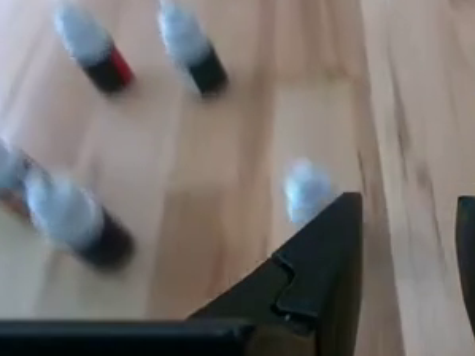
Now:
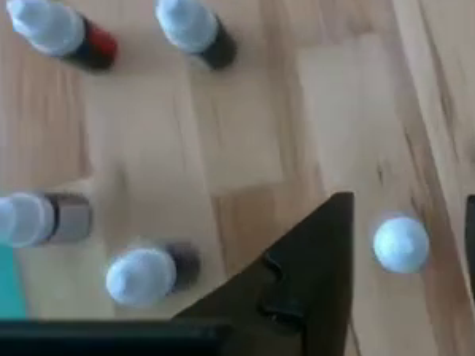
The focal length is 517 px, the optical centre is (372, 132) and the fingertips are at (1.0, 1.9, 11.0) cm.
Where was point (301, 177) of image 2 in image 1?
[253, 184]
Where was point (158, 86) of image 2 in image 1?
[154, 109]
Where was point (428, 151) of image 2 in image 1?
[377, 171]
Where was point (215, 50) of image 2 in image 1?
[205, 69]
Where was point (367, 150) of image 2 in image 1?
[320, 166]
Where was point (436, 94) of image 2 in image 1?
[393, 128]
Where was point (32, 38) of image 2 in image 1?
[64, 36]
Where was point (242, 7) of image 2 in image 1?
[241, 58]
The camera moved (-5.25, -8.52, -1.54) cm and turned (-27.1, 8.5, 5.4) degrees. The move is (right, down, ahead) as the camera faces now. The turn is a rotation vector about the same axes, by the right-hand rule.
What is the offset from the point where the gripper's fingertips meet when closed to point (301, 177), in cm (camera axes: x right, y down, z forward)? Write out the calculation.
Same point in image 1: (253, 184)
Lens distortion: small
Without the rotation = (253, 184) rotated by (27.1, -8.5, -5.4) degrees = (150, -57)
Parallax in y = -57 - 177 = -234 px
Pixels from centre = -57 - 132 = -189 px
Depth = (focal length * move down - pixels from centre * move ahead) / parallax = (517 * (-8.52) - (-189) * (-1.54)) / (-234) = (-4404.84 - 291.06) / (-234) = -4695.9 / (-234) = 20.1 cm
Right of the camera = (x - centre x) * depth / focal length = (301 - 372) * 20.1 / 517 = -2.8 cm
Down from the camera = (y - centre y) * depth / focal length = (177 - 132) * 20.1 / 517 = 1.7 cm
From the fingertips = (right, down, depth) - fingertips = (-2.8, 1.7, 20.1) - (1.0, 1.9, 11.0) = (-3.8, -0.2, 9.1) cm
Is that point where the fingertips would close? no
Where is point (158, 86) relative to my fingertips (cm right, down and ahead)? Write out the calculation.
Same point in image 1: (154, 109)
Lens distortion: small
Without the rotation = (154, 109) rotated by (27.1, -8.5, -5.4) degrees = (0, -145)
Parallax in y = -145 - 86 = -231 px
Pixels from centre = -145 - 132 = -277 px
Depth = (focal length * move down - pixels from centre * move ahead) / parallax = (517 * (-8.52) - (-277) * (-1.54)) / (-231) = (-4404.84 - 426.58) / (-231) = -4831.42 / (-231) = 20.9 cm
Right of the camera = (x - centre x) * depth / focal length = (158 - 372) * 20.9 / 517 = -8.7 cm
Down from the camera = (y - centre y) * depth / focal length = (86 - 132) * 20.9 / 517 = -1.9 cm
From the fingertips = (right, down, depth) - fingertips = (-8.7, -1.9, 20.9) - (1.0, 1.9, 11.0) = (-9.7, -3.8, 9.9) cm
Is that point where the fingertips would close? no
